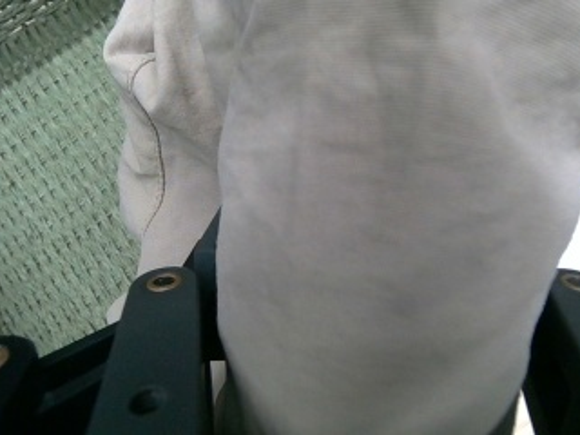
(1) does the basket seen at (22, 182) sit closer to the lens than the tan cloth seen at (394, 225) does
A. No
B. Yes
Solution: A.
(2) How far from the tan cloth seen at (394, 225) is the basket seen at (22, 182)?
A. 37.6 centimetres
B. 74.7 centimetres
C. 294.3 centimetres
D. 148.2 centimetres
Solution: A.
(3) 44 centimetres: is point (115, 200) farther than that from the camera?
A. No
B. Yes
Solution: A.
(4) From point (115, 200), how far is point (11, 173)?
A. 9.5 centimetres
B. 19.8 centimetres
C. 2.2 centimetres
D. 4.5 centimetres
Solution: A.
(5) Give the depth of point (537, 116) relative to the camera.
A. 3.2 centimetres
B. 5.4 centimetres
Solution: B.
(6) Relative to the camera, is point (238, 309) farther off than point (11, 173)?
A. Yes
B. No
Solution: B.
